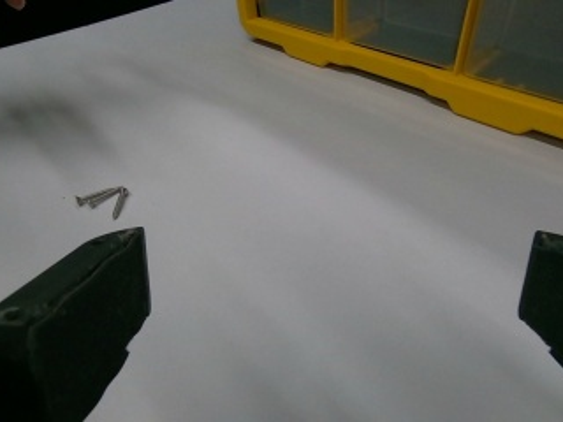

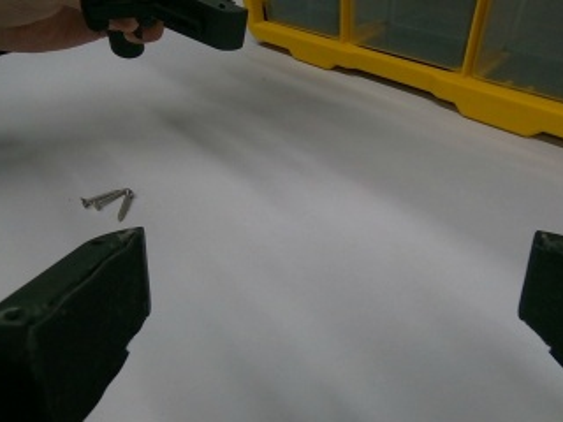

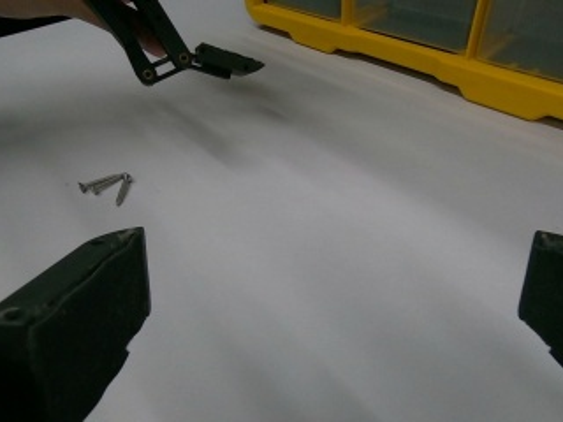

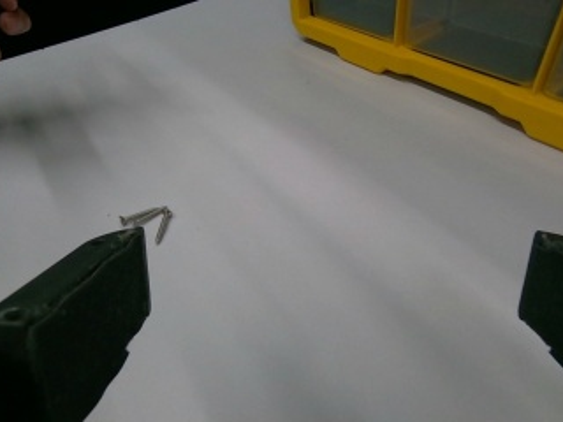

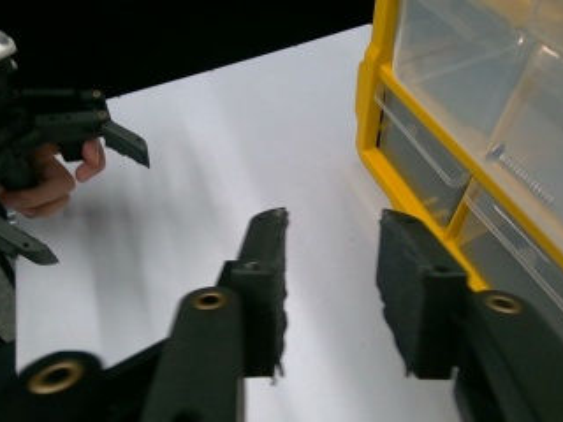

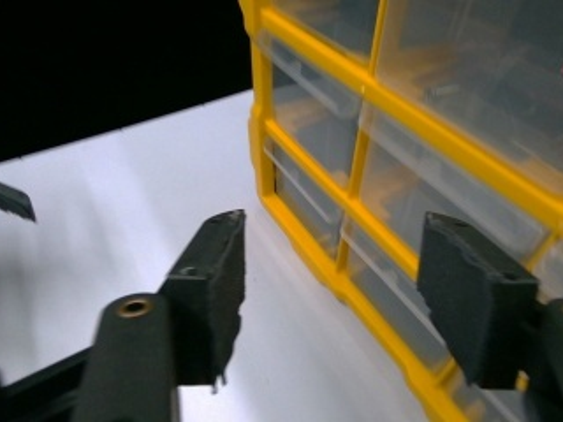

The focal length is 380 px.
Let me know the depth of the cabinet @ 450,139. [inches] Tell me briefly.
Looks like 7.0 inches.
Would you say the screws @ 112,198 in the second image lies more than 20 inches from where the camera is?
No
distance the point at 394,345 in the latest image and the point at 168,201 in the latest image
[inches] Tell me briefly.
roughly 11.5 inches
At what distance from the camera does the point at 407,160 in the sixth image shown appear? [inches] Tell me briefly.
8.2 inches or so.
